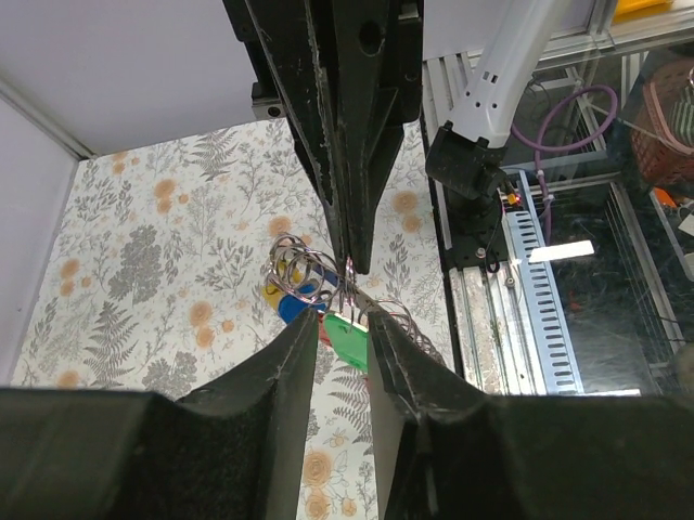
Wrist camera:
pixel 359,406 distance from pixel 671,232 (m): 0.453
viewer distance to pixel 359,406 (m): 0.530
camera depth of pixel 671,232 (m): 0.528
pixel 452,334 distance to camera (m): 0.545
depth to pixel 140,226 (m): 0.754
pixel 473,298 z distance from camera (m): 0.554
3D distance between pixel 325,153 and pixel 452,334 (m): 0.442
